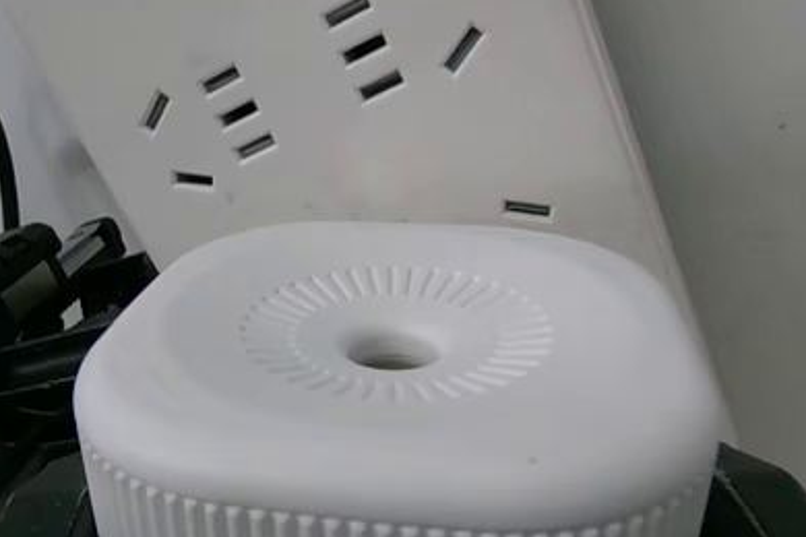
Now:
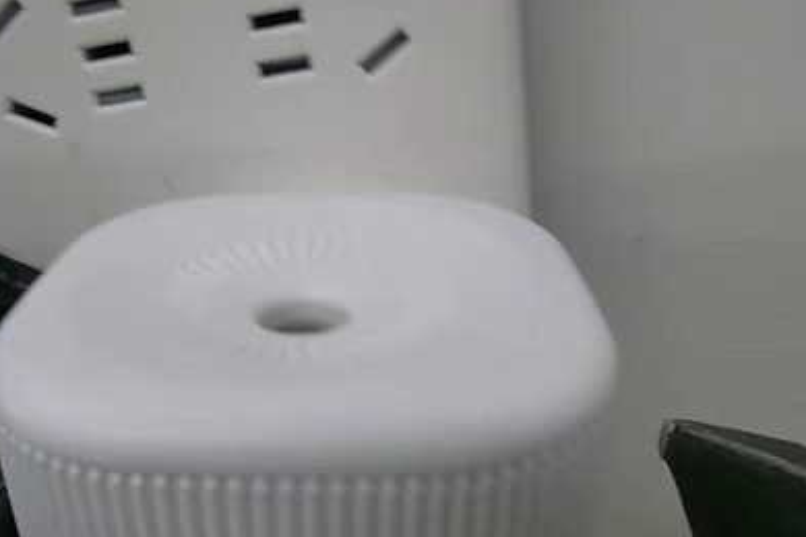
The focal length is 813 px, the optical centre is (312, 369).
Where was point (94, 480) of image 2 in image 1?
moved
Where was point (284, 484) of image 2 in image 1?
moved
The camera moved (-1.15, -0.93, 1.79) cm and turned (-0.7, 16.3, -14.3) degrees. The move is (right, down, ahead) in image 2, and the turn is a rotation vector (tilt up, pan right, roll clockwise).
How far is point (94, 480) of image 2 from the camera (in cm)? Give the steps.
Match in image 1: it moved, so can't triangulate
Depth ≈ 6.2 cm
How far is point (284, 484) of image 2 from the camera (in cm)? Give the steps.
Match in image 1: it moved, so can't triangulate
Depth ≈ 6.0 cm
